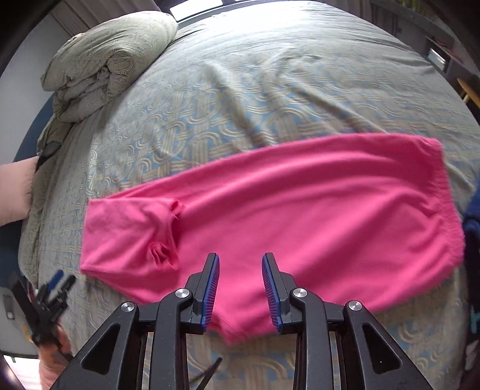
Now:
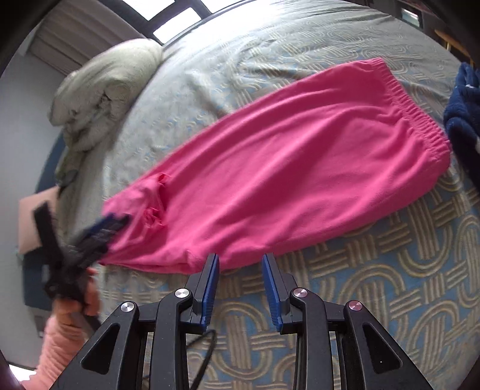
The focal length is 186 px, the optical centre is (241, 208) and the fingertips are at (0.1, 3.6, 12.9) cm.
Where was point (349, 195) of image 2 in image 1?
[382, 283]
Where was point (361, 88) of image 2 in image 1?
[415, 168]
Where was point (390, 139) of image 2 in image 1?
[425, 234]
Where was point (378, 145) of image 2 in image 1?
[415, 236]
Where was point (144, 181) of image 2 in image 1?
[148, 199]
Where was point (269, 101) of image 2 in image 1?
[322, 147]
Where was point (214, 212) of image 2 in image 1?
[250, 275]
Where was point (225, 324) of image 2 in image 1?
[245, 373]
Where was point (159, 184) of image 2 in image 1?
[172, 215]
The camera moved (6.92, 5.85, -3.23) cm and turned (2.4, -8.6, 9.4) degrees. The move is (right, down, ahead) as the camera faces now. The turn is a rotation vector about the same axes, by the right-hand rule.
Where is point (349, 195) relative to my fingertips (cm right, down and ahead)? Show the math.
In image 1: (382, 283)
Lens distortion: too large to triangulate
Depth ≈ 13.0 cm
Right of the camera ≈ 8.6 cm
Down from the camera ≈ -1.0 cm
From the fingertips = (right, down, depth) − fingertips = (8.6, -1.0, 13.0) − (0.1, 3.6, 12.9) = (8.5, -4.6, 0.1) cm
Between the fingers? no
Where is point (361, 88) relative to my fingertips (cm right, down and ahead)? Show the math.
In image 1: (415, 168)
Lens distortion: too large to triangulate
Depth ≈ 13.9 cm
Right of the camera ≈ 13.2 cm
Down from the camera ≈ -13.2 cm
From the fingertips = (right, down, depth) − fingertips = (13.2, -13.2, 13.9) − (0.1, 3.6, 12.9) = (13.1, -16.8, 1.0) cm
Between the fingers? no
